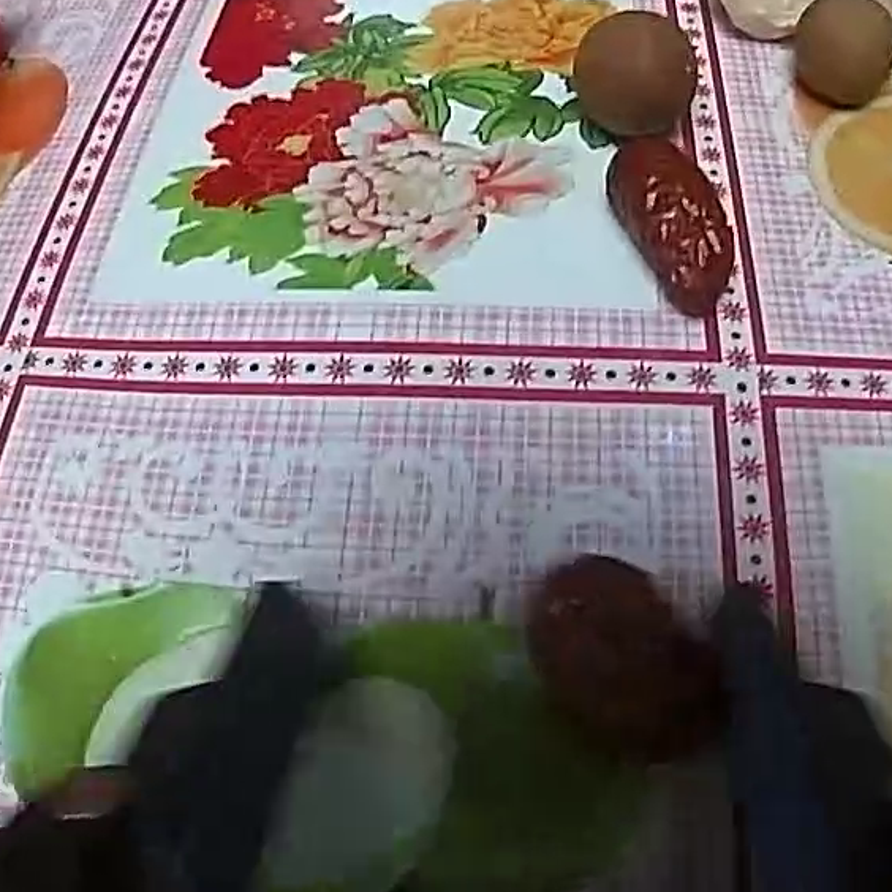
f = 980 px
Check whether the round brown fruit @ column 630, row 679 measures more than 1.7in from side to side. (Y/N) N
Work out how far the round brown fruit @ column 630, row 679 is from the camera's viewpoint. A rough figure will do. approx. 4in
